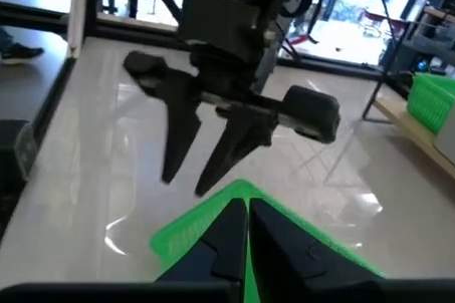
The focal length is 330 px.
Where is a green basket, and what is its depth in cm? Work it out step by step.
Position in the image: (436, 91)
Opposite edges: (417, 119), (443, 76)
Size in the image = √((443 − 417)² + (119 − 76)²) = 50 px
True size ≈ 8.3 cm
Depth = focal length × true size ÷ size in the image = 330 × 8.3 ÷ 50 = 54.8 cm
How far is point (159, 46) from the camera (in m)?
0.68
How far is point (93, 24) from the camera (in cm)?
62.9
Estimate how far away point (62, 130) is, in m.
0.40
